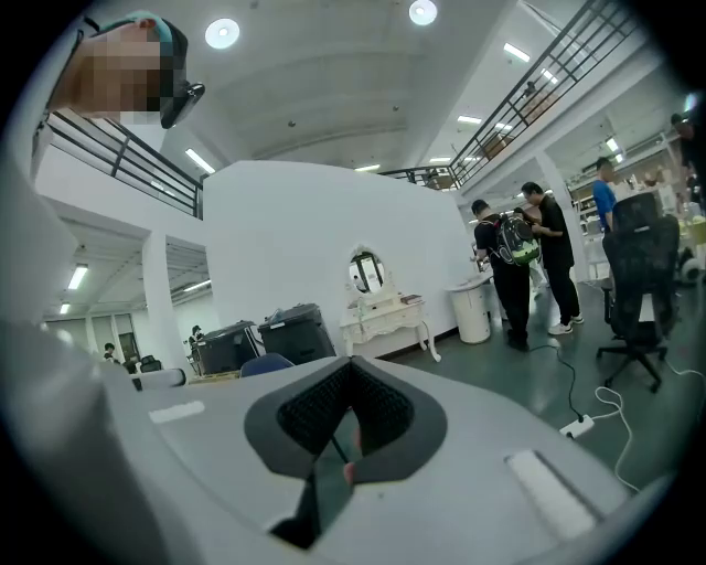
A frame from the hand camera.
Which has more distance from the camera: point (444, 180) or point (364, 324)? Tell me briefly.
Point (444, 180), by depth.

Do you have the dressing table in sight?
Yes.

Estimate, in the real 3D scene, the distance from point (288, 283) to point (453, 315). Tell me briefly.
Roughly 2.33m in a straight line.

